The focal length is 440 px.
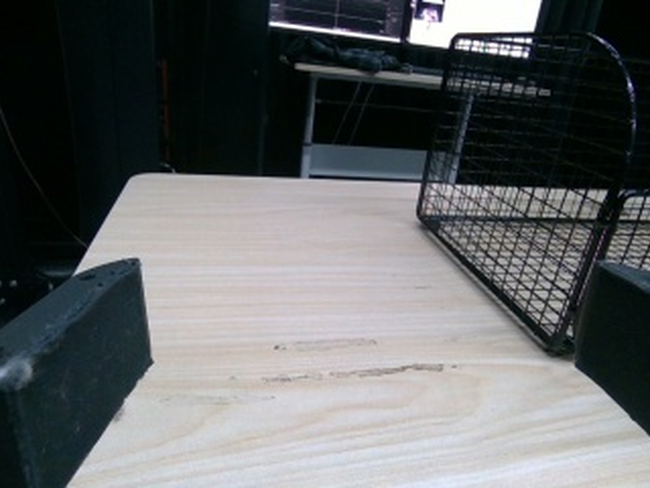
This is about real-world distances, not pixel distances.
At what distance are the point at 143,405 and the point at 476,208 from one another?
0.39m

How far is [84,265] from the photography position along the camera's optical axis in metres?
0.30

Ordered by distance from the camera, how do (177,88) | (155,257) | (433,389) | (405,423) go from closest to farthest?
(405,423) < (433,389) < (155,257) < (177,88)

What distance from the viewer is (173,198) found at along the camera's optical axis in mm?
430

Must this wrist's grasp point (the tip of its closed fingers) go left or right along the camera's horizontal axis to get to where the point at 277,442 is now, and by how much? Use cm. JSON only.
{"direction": "left", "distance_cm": 2.9}

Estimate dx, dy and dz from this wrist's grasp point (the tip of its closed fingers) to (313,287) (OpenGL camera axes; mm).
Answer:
(-17, -22, -186)

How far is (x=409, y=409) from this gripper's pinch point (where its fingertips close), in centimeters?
11.7

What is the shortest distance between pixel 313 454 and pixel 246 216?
0.853 ft

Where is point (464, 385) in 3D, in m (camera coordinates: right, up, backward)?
(0.070, -0.072, -0.223)

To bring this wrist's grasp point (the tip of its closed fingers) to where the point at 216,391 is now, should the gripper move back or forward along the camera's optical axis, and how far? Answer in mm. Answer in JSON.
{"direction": "forward", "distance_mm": 89}

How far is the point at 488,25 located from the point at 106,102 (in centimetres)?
163.6

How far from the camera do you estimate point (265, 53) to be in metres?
1.53

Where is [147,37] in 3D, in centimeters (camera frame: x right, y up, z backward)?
(-53.4, 62.0, -131.7)

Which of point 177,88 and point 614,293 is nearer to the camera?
point 614,293

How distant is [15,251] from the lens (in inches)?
48.70

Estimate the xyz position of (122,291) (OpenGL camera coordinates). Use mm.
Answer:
(-35, -8, -77)

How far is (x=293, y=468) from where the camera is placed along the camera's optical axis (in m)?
0.17

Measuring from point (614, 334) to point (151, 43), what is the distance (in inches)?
59.53

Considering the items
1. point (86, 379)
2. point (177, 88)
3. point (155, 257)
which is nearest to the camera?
point (86, 379)

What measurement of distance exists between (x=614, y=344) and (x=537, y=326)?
20.7 centimetres

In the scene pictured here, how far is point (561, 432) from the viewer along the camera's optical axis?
20.0cm

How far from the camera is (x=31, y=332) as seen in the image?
0.199 ft

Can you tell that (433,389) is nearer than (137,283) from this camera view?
No

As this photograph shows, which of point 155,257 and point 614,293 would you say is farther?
point 155,257

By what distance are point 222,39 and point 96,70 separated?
1.441ft

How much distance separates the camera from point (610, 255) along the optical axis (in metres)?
0.39

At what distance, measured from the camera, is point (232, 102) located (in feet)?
5.32
